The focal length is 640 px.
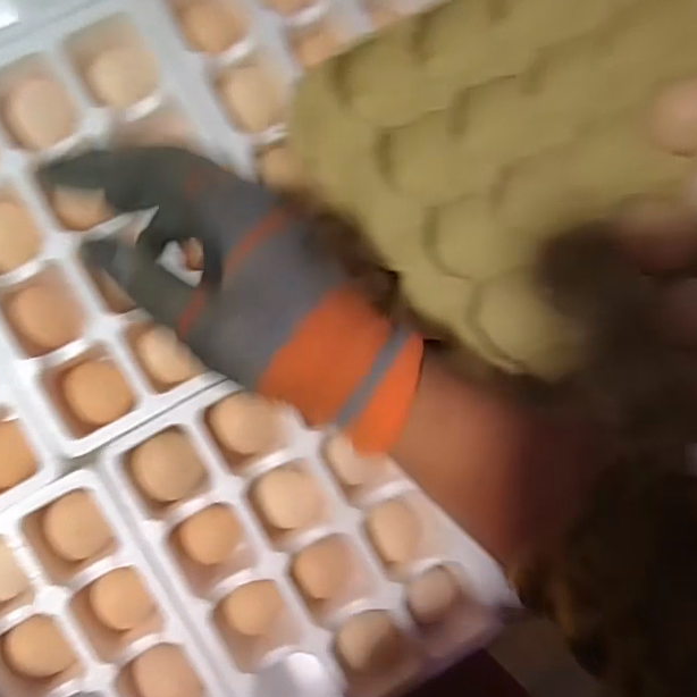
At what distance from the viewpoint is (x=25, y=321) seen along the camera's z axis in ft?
1.29

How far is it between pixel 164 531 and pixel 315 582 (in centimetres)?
11.7

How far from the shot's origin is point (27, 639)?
38.4cm

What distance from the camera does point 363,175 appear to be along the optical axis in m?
0.37

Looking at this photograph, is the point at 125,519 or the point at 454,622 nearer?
the point at 125,519

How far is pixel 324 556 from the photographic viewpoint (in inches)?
17.27

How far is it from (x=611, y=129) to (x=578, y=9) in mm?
73

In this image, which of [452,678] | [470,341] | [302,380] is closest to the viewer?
[302,380]

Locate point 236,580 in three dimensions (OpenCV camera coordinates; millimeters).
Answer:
(-74, 154, 401)

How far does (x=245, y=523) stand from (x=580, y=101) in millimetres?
319

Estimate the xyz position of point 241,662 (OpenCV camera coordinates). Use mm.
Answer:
(-75, 219, 417)

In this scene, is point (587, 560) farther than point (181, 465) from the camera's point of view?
No

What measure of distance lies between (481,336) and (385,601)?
0.621 ft

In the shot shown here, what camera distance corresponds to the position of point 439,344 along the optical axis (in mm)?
388

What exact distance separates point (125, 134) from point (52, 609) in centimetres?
30.3

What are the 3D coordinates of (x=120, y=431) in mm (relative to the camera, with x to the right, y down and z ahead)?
(-144, 54, 383)

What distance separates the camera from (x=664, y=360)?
0.38 m

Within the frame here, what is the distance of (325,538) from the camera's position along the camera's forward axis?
1.435 ft

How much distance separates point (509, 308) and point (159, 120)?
248mm

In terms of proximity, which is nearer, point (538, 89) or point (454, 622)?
point (538, 89)

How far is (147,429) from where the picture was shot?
390 millimetres

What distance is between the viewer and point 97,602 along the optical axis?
39.4 cm

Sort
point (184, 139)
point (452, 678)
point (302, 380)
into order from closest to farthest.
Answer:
1. point (302, 380)
2. point (184, 139)
3. point (452, 678)
